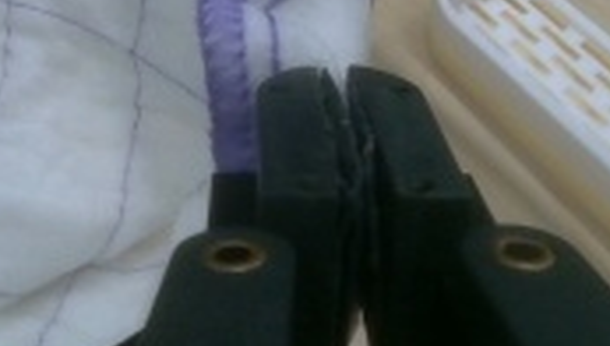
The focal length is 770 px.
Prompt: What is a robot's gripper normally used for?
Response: Grasping and holding objects

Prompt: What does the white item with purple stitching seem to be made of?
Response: It seems to be made of quilted fabric.

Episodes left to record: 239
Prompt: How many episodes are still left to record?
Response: There are 239 episodes left to record.

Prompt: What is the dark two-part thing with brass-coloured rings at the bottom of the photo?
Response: A robot gripper

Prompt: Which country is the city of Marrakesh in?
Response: Marrakesh is in Morocco.

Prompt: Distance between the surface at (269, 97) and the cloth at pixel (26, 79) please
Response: 6.1 inches

